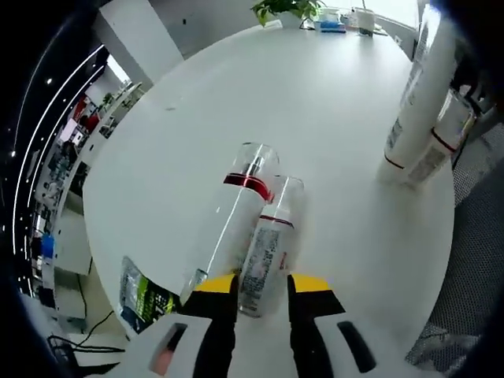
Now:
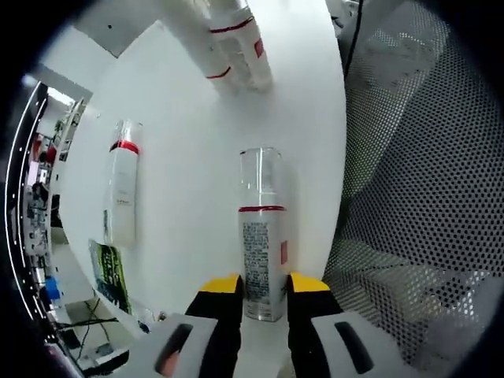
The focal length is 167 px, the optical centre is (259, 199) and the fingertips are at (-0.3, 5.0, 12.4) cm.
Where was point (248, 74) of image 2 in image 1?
[419, 180]
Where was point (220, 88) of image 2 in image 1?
[383, 173]
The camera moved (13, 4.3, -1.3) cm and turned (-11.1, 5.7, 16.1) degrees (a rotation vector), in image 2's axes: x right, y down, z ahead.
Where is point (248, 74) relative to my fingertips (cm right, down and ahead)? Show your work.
Match in image 1: (419, 180)
Lens distortion: too large to triangulate
Estimated depth: about 11.9 cm
Right of the camera: about -1.0 cm
Down from the camera: about -11.2 cm
From the fingertips = (right, down, depth) - fingertips = (-1.0, -11.2, 11.9) - (-0.3, 5.0, 12.4) = (-0.7, -16.2, -0.5) cm
Between the fingers? no
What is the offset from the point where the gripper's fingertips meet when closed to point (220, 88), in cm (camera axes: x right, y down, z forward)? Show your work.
Match in image 1: (383, 173)
Lens distortion: too large to triangulate
Estimated depth: about 13.9 cm
Right of the camera: about -4.0 cm
Down from the camera: about -11.2 cm
From the fingertips = (right, down, depth) - fingertips = (-4.0, -11.2, 13.9) - (-0.3, 5.0, 12.4) = (-3.7, -16.2, 1.5) cm
Between the fingers? no
